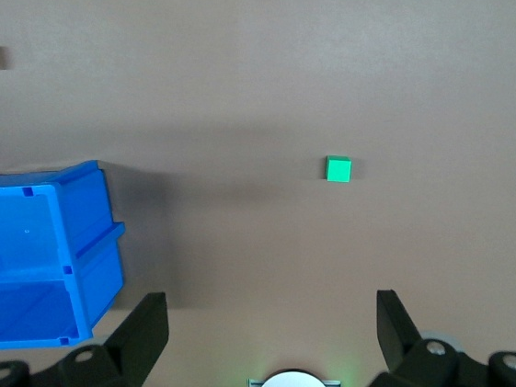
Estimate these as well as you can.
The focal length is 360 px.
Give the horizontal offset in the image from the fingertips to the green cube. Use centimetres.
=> 8.3 centimetres right
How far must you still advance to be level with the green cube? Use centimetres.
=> 40.3 centimetres
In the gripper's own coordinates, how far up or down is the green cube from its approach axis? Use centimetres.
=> 1.0 centimetres up
